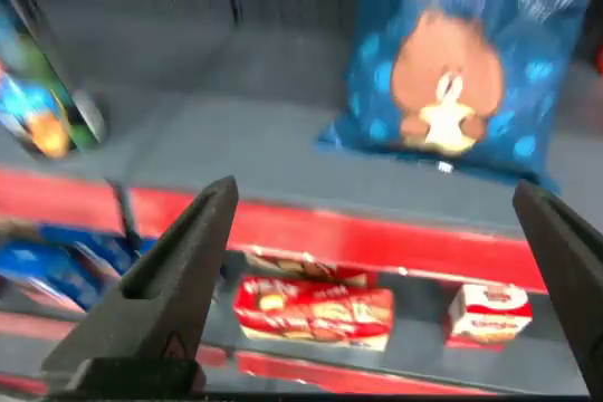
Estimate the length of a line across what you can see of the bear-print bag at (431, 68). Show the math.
Actual span ≈ 16.3 cm
Endpoints: (354, 54), (558, 92)
Span in the image = √((558 - 354)² + (92 - 54)²) = 208 px
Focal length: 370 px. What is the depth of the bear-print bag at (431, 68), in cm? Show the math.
Distance = focal length · actual span / span in the image = 370 · 16.3 / 208 = 29.0 cm
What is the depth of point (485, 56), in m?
0.275
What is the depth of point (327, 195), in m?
0.302
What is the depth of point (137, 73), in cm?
39.8
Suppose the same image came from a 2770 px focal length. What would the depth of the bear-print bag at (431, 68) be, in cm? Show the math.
Distance = focal length · actual span / span in the image = 2770 · 16.3 / 208 = 217.1 cm
